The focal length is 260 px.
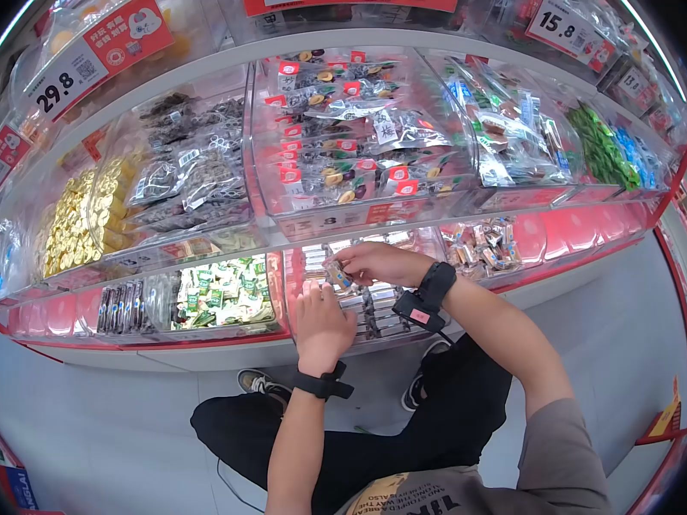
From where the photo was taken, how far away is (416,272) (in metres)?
0.332

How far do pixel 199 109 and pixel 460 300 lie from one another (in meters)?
0.513

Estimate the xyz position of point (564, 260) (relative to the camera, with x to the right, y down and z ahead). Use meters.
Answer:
(0.518, 0.003, 0.456)

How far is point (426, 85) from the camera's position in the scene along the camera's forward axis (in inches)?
13.00

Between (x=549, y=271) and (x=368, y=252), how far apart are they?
1.538ft

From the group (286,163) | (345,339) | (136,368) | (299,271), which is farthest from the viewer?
(136,368)

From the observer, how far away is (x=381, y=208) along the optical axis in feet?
0.969

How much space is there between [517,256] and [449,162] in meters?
0.291

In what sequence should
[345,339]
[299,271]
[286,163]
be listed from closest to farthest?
[286,163]
[345,339]
[299,271]

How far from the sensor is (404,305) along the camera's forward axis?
1.093 ft

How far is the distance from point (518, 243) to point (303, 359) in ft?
1.698

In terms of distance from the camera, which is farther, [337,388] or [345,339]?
[345,339]

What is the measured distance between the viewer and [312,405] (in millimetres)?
301

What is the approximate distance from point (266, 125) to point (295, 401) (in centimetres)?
38.2

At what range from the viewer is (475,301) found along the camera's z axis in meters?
0.291

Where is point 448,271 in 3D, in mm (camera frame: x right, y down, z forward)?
(132, 17, 313)

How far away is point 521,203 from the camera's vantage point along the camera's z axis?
34.3 centimetres

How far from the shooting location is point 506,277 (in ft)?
1.445

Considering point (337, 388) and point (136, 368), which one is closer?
point (337, 388)

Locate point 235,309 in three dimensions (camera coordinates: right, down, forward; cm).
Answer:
(-20.6, 9.9, 47.0)

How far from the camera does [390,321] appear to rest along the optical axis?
1.384 ft

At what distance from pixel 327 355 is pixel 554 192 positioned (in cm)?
44.0
